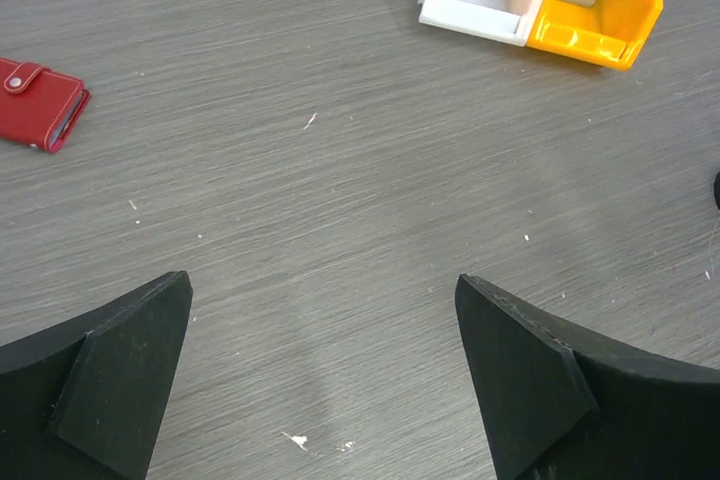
Query: The small red wallet at (13, 100) within 0.23 m of the fingers' ends?
Result: No.
